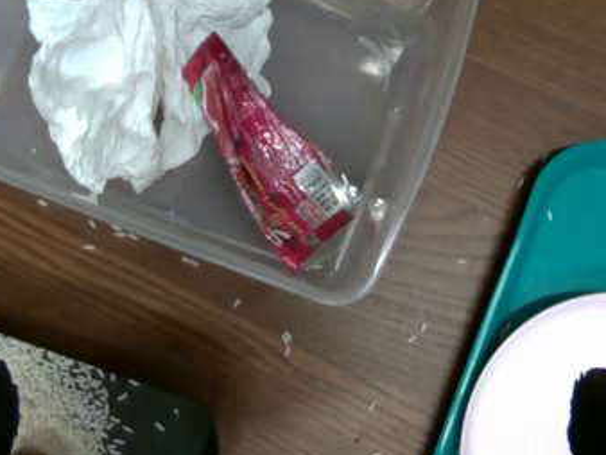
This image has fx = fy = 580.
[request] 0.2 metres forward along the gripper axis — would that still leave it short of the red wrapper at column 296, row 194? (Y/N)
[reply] Y
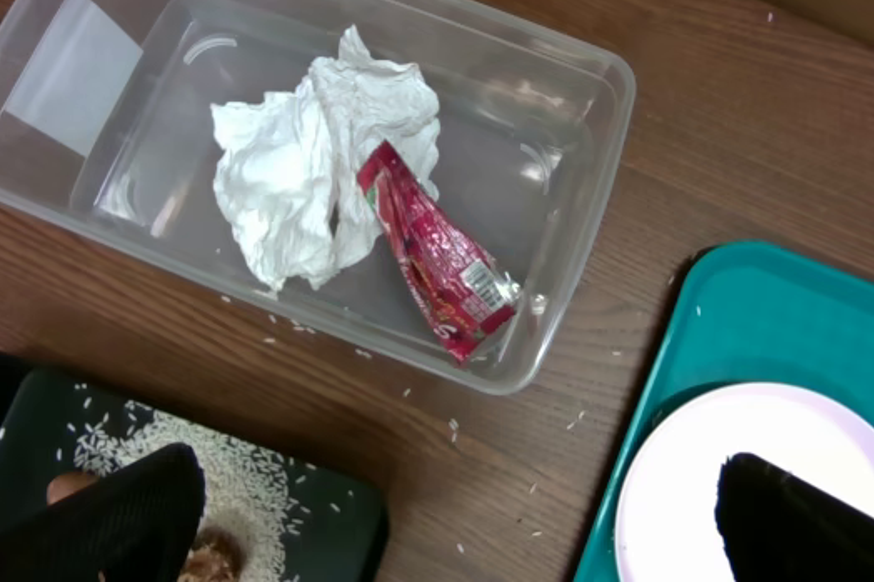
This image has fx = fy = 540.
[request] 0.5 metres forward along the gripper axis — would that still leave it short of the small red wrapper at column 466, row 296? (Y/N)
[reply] N
